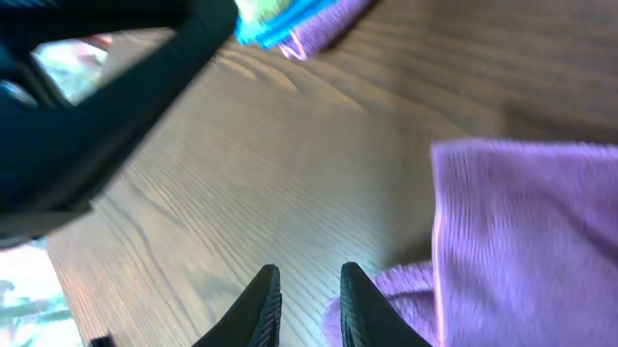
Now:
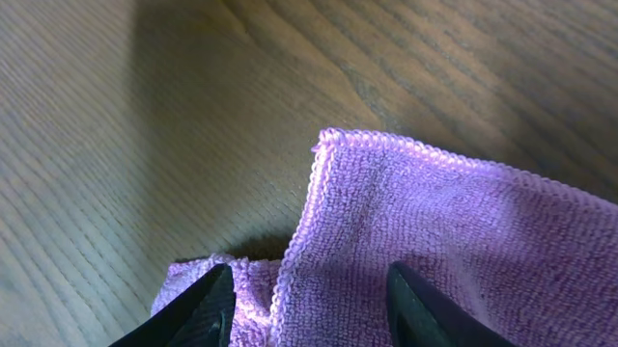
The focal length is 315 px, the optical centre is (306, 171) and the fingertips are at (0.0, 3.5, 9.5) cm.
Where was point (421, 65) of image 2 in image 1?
[504, 85]
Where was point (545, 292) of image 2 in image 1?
out of view
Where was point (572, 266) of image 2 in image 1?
out of view
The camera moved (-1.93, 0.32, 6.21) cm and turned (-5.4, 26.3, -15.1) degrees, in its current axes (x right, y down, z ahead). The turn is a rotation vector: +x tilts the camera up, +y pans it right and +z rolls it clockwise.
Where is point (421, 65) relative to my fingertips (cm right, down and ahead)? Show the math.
Same point in image 1: (504, 85)
Lens distortion: small
Corrected for the turn = (504, 85) rotated by (5.4, -26.3, 15.1) degrees = (358, 99)
Disparity in x = 358 - 421 = -63 px
Pixels from centre = 358 - 306 = 52 px
Depth = (focal length · move right - pixels from centre · move ahead) / disparity = (315 · (-1.93) - 52 · 6.21) / (-63) = (-607.95 - 322.92) / (-63) = -930.87 / (-63) = 14.8 cm
Right of the camera ≈ 5.5 cm
Down from the camera ≈ -5.1 cm
From the fingertips = (right, down, depth) - fingertips = (5.5, -5.1, 14.8) - (0.0, 3.5, 9.5) = (5.5, -8.6, 5.3) cm
If I closed now, would that point be between the fingertips? no
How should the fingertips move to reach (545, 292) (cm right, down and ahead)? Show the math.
Same point in image 1: out of view, so can't triangulate
Depth ≈ 11.7 cm
Right of the camera ≈ 9.0 cm
Down from the camera ≈ 4.6 cm
From the fingertips = (right, down, depth) - fingertips = (9.0, 4.6, 11.7) - (0.0, 3.5, 9.5) = (9.0, 1.1, 2.2) cm
If I closed now, would that point be between the fingertips? no
